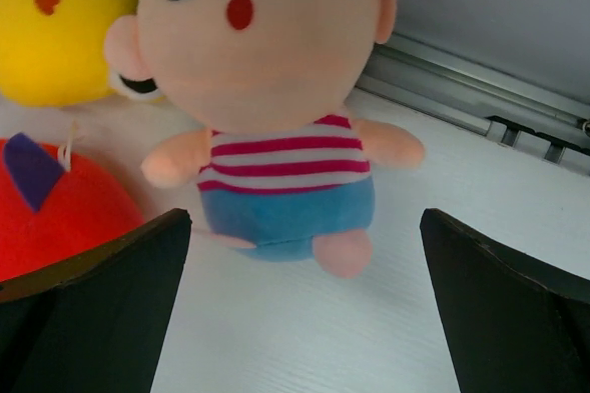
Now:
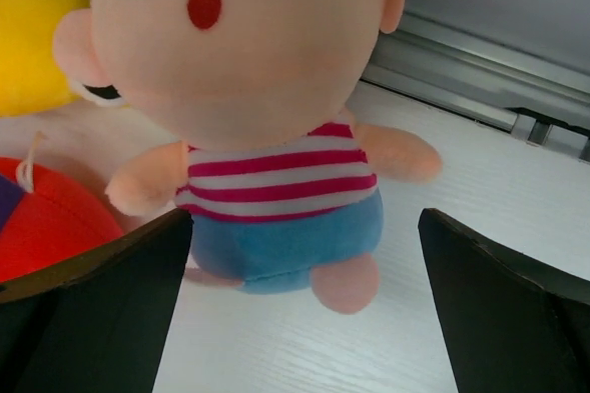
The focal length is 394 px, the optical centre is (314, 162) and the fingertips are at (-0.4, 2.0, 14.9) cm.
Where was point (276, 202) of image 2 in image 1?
[285, 177]
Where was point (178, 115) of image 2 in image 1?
[208, 102]
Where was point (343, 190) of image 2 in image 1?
[341, 170]
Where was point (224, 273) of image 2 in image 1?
[239, 237]
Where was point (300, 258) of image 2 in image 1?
[304, 228]
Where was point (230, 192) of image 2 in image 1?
[247, 168]
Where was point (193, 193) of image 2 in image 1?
[215, 170]
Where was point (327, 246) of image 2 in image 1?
[327, 218]
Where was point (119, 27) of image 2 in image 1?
[167, 27]
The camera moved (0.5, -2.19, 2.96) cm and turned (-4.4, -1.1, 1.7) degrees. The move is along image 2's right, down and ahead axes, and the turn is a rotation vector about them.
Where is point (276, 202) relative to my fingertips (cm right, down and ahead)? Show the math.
Match in image 1: (285, 177)
Lens distortion: small
Without the rotation = (285, 177) rotated by (4.4, 1.1, -1.7) degrees = (293, 147)
Disparity in y = 147 - 202 = -55 px
Pixels from centre = 147 - 162 = -15 px
Depth = (focal length × move down - pixels from centre × move ahead) / disparity = (394 × (-2.19) - (-15) × 2.96) / (-55) = (-862.86 - (-44.4)) / (-55) = -818.46 / (-55) = 14.9 cm
Right of the camera = (x - centre x) × depth / focal length = (276 - 314) × 14.9 / 394 = -1.4 cm
Down from the camera = (y - centre y) × depth / focal length = (202 - 162) × 14.9 / 394 = 1.5 cm
From the fingertips = (right, down, depth) - fingertips = (-1.4, 1.5, 14.9) - (-0.4, 2.0, 14.9) = (-1.0, -0.5, 0.0) cm
Is that point where the fingertips would close? yes
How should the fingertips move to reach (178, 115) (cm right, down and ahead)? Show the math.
Match in image 1: (208, 102)
Lens distortion: small
Without the rotation = (208, 102) rotated by (4.4, 1.1, -1.7) degrees = (212, 74)
Disparity in y = 74 - 115 = -41 px
Pixels from centre = 74 - 162 = -88 px
Depth = (focal length × move down - pixels from centre × move ahead) / disparity = (394 × (-2.19) - (-88) × 2.96) / (-41) = (-862.86 - (-260.48)) / (-41) = -602.38 / (-41) = 14.7 cm
Right of the camera = (x - centre x) × depth / focal length = (178 - 314) × 14.7 / 394 = -5.1 cm
Down from the camera = (y - centre y) × depth / focal length = (115 - 162) × 14.7 / 394 = -1.8 cm
From the fingertips = (right, down, depth) - fingertips = (-5.1, -1.8, 14.7) - (-0.4, 2.0, 14.9) = (-4.7, -3.8, -0.2) cm
Is that point where the fingertips would close? no
